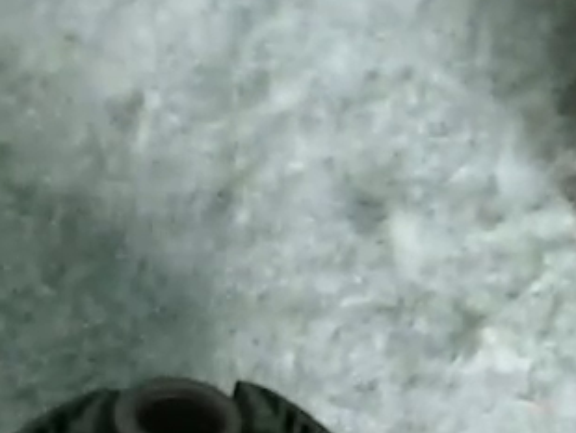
the spot at [344, 376] z distance from camera - 14 centimeters
depth reading for the spot at [249, 106] - 14 centimeters
the spot at [381, 8] → the spot at [249, 106] length - 3 centimeters
the spot at [381, 357] camera distance - 14 centimeters
the spot at [396, 30] observed depth - 15 centimeters
